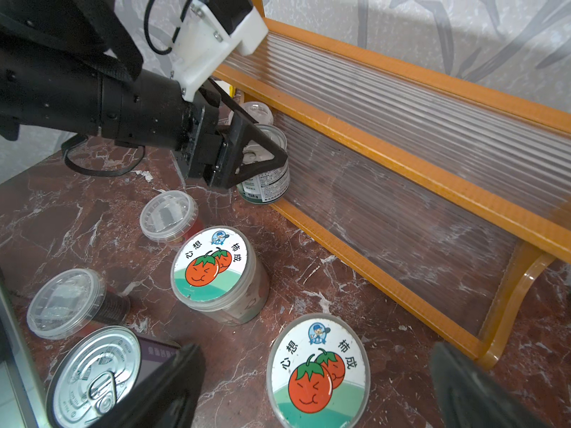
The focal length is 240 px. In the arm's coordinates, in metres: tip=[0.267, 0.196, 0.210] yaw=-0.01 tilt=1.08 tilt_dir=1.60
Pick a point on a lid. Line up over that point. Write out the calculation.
Lid: at (318, 364)
Where the gripper would land: (327, 375)
Offset right in the picture ≈ -0.008 m
Offset up in the picture ≈ 0.007 m
Picture right, in the arm's axes = (cos(yaw), sin(yaw)) = (cos(-0.01), sin(-0.01)) = (1.000, -0.010)
Picture up, in the arm's axes = (-sin(yaw), cos(yaw)) = (0.010, 1.000)
Move = offset right × picture right + offset up × picture up = -0.008 × (1.000, -0.010) + 0.007 × (0.010, 1.000) = (-0.008, 0.007) m
Target = tip + move = (0.267, 0.196) + (-0.008, 0.007) = (0.259, 0.203) m
Distance to move = √((-0.008)² + 0.007²) = 0.011 m
Lined up already (within 0.02 m)? 0.011 < 0.02, so yes
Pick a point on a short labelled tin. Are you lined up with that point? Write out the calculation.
Short labelled tin: at (265, 188)
Where the gripper would land: (327, 375)
Offset right in the picture ≈ -0.076 m
Offset up in the picture ≈ 0.188 m
Picture right, in the arm's axes = (cos(yaw), sin(yaw)) = (cos(-0.01), sin(-0.01)) = (1.000, -0.010)
Picture up, in the arm's axes = (-sin(yaw), cos(yaw)) = (0.010, 1.000)
Move = offset right × picture right + offset up × picture up = -0.076 × (1.000, -0.010) + 0.188 × (0.010, 1.000) = (-0.074, 0.189) m
Target = tip + move = (0.267, 0.196) + (-0.074, 0.189) = (0.193, 0.385) m
Distance to move = √((-0.074)² + 0.189²) = 0.203 m
Lined up (within 0.02 m)? 0.203 ≥ 0.02, so no
